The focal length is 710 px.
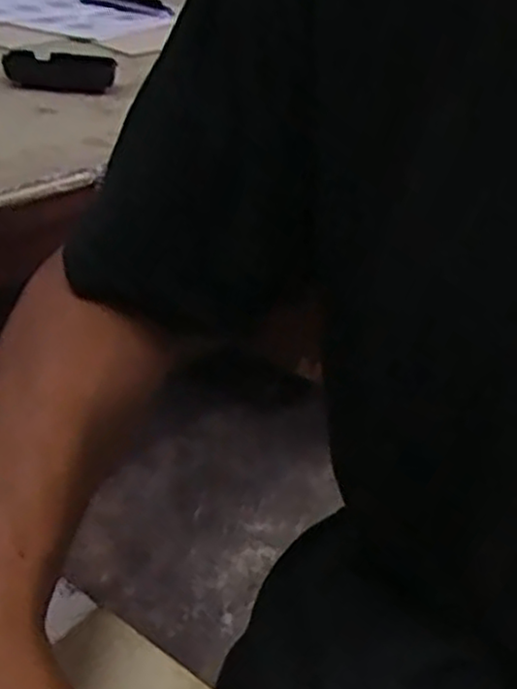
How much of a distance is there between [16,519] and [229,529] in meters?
1.112

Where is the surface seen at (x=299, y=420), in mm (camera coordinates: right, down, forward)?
(92, 173, 1591)

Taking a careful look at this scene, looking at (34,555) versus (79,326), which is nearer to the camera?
(34,555)

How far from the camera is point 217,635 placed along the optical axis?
1118 mm

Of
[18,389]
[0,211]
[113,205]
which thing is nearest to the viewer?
[18,389]

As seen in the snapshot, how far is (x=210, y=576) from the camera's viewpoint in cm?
122.2

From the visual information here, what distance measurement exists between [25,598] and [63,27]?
40.93 inches

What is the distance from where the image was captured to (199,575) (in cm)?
122.4

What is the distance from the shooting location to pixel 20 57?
0.780m

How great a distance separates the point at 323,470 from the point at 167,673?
45.97 inches

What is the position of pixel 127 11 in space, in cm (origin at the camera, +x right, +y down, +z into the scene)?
(-19.5, -50.0, 113.4)

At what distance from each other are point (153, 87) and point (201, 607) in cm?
99.7

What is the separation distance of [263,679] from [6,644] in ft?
0.669

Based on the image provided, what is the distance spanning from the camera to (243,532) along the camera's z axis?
1318mm

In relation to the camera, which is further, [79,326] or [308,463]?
[308,463]

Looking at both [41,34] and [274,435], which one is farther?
[274,435]

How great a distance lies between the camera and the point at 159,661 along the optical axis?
305 mm

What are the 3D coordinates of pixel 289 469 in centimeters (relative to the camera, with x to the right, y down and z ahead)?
(6.5, 26.1, 146.6)

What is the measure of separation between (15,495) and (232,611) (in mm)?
971

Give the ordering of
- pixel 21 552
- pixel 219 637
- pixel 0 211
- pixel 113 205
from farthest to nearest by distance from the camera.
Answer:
pixel 219 637, pixel 0 211, pixel 113 205, pixel 21 552

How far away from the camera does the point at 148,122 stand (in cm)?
34.2

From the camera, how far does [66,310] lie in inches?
13.27

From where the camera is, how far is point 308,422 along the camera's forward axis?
1575 mm
